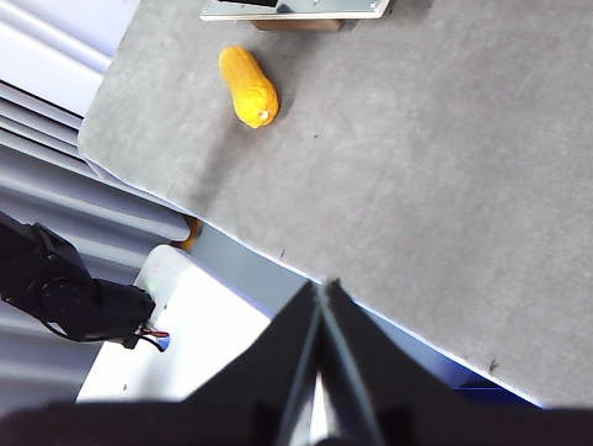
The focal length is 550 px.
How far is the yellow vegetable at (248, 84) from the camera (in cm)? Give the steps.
Physical span ≈ 4.0 cm
Edges: (230, 91), (266, 78)
Span in pixels = √((266 - 230)² + (91 - 78)²) = 38 px
Depth = focal length × physical span / span in pixels = 550 × 4.0 / 38 = 57.9 cm
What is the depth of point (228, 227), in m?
0.57
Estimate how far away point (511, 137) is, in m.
0.40
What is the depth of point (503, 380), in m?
0.35
